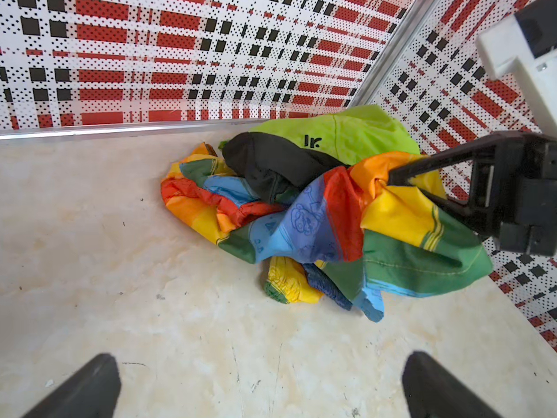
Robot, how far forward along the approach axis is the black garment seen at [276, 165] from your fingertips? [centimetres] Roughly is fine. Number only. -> 26
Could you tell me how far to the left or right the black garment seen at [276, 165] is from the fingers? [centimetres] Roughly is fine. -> 2 right
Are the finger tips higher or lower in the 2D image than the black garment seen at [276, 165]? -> lower
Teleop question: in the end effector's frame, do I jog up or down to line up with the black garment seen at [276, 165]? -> down
